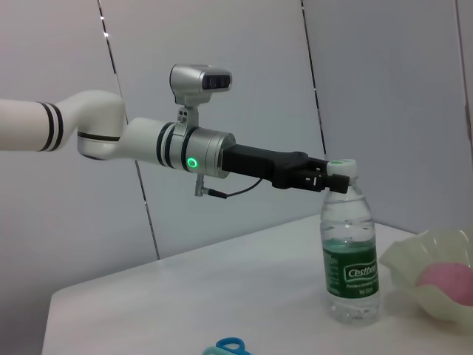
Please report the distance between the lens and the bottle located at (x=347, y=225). 19.6 in
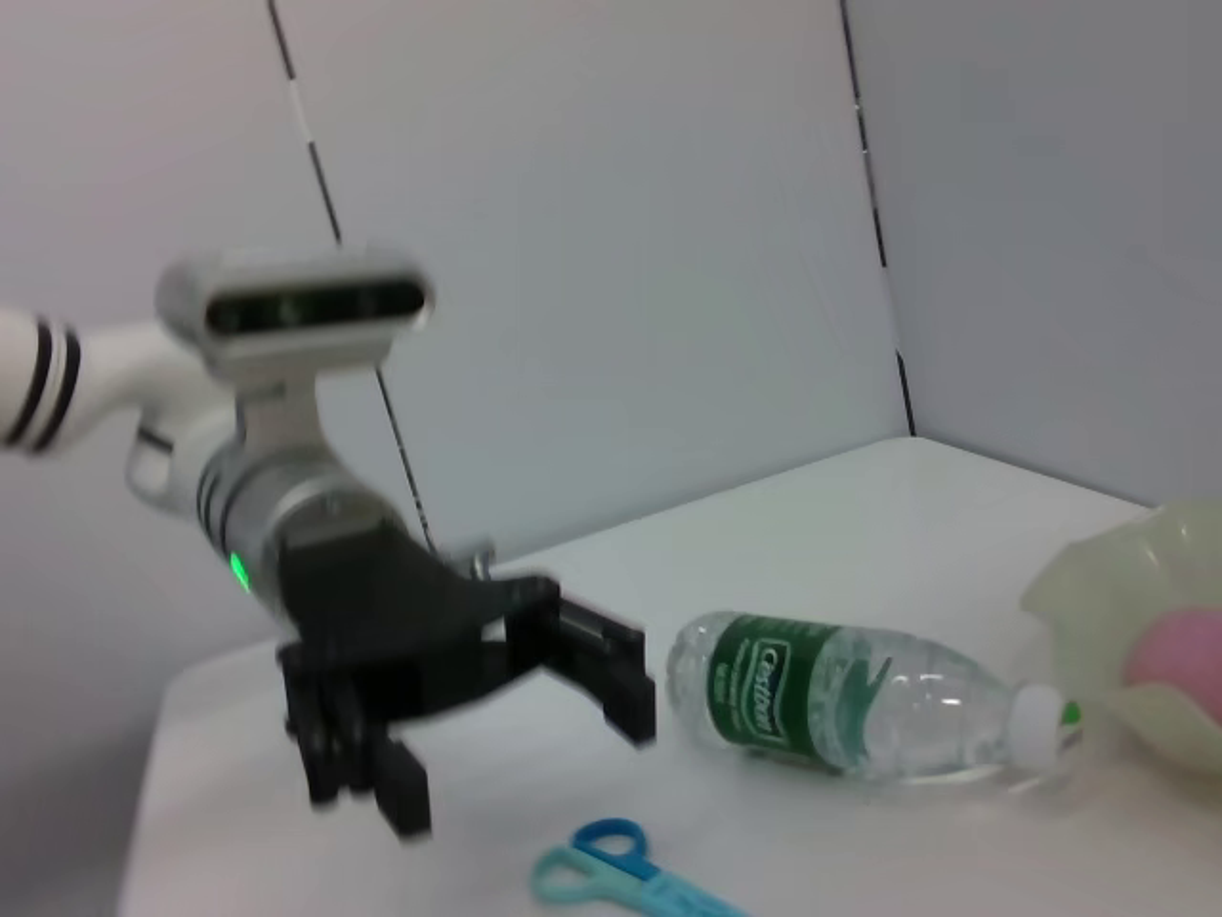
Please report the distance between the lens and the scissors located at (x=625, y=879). 18.1 in
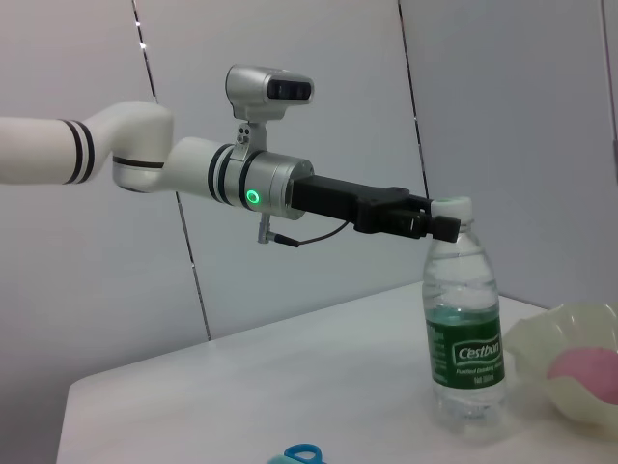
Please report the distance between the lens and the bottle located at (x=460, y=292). 19.5 in
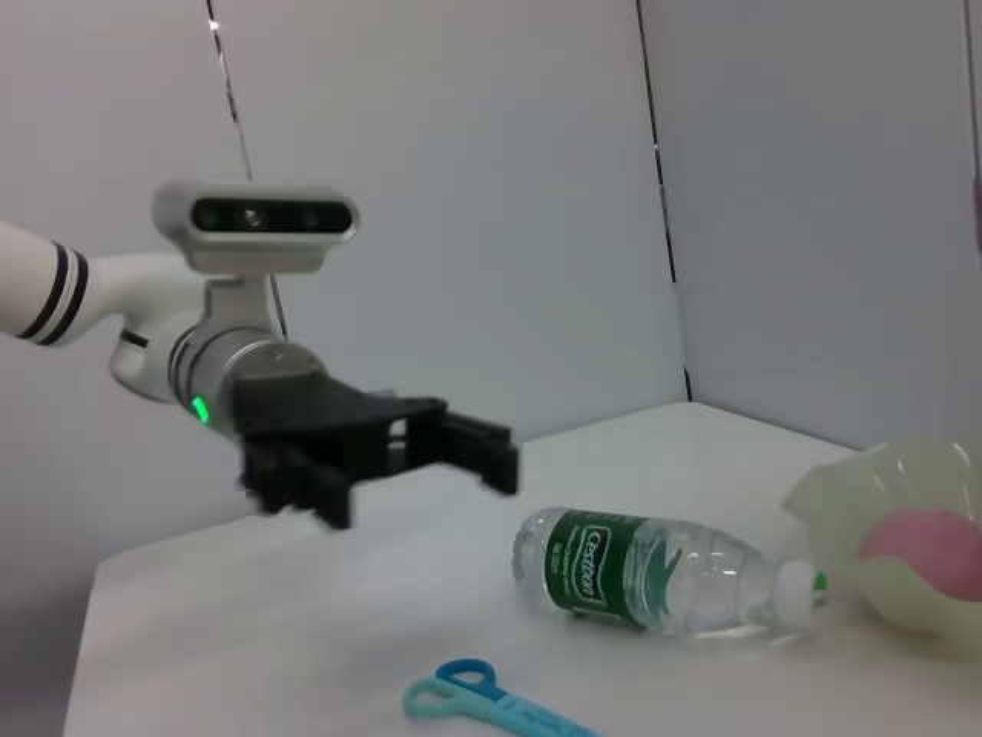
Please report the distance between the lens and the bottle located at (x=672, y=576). 19.8 in
